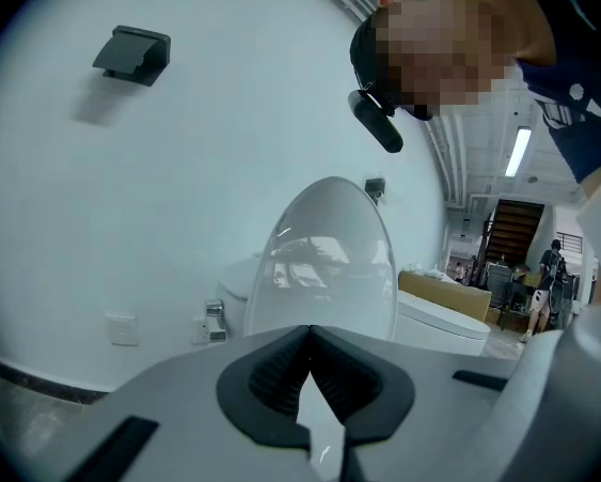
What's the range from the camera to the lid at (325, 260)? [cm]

That's 26.5 centimetres.

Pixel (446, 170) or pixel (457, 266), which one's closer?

Pixel (446, 170) is the nearer one.

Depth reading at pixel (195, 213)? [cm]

I'd say 42.1 centimetres.

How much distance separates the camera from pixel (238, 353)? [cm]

Around 6.9 centimetres.

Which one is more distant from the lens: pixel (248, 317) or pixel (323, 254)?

I'd go with pixel (323, 254).

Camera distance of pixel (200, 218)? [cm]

It's roughly 43.0 centimetres from the lens.

